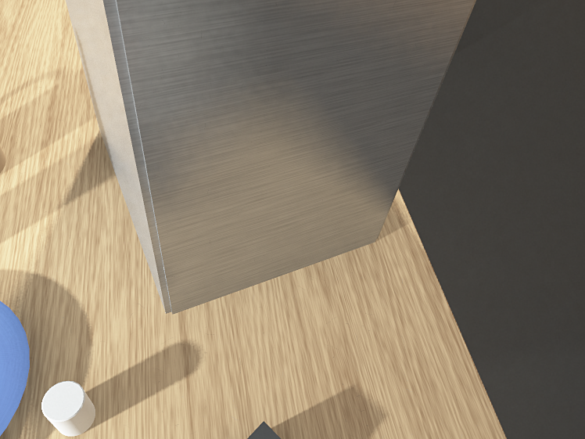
Say the depth of the cylinder seen at (69, 408).
[1] 16.2 in [2] 34.7 in
[1] 16.2 in

Which sits closer to the camera, the spot at pixel (475, 185) or the spot at pixel (16, 111), in this frame?
[1] the spot at pixel (16, 111) [2] the spot at pixel (475, 185)
[1] the spot at pixel (16, 111)

Verify: the spot at pixel (170, 79) has smaller depth from the camera than the spot at pixel (579, 55).
[1] No [2] Yes
[2] Yes

